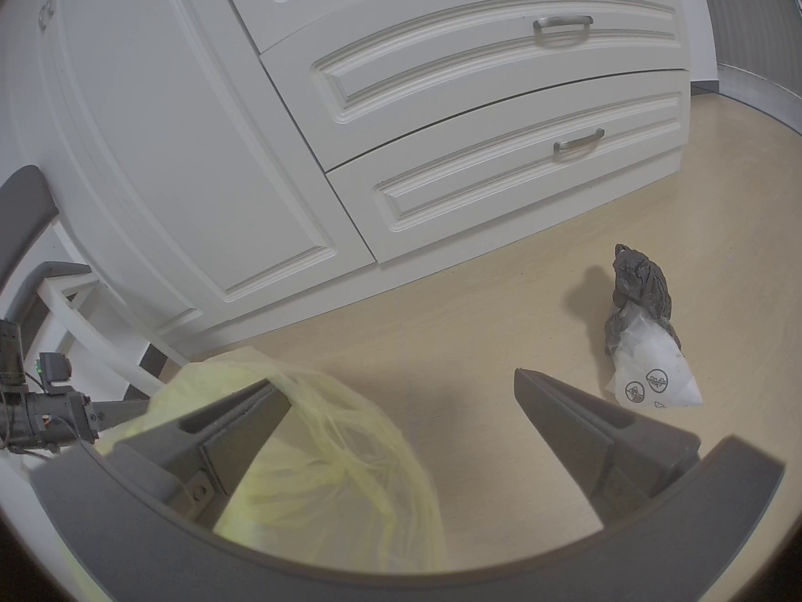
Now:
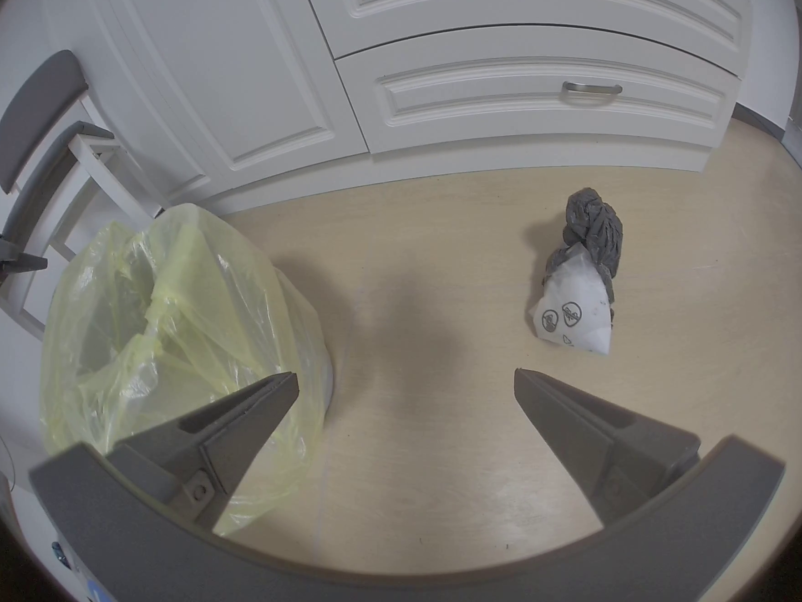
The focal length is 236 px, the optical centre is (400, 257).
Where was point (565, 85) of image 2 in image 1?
[556, 147]
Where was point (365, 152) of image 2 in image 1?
[372, 263]
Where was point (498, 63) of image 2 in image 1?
[492, 143]
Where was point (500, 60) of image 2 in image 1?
[494, 139]
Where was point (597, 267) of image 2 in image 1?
[659, 321]
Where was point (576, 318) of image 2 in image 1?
[664, 382]
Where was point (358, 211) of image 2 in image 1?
[378, 327]
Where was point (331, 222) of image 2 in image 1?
[351, 345]
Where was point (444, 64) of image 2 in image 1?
[441, 157]
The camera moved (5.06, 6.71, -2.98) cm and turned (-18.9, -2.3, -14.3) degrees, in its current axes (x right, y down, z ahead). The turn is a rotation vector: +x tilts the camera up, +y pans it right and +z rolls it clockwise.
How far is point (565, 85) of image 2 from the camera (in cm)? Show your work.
Same point in image 1: (556, 147)
Lens distortion: too large to triangulate
Depth by eye ≈ 27.0 cm
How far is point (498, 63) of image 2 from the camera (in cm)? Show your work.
Same point in image 1: (492, 143)
Lens distortion: too large to triangulate
Depth by eye ≈ 26.9 cm
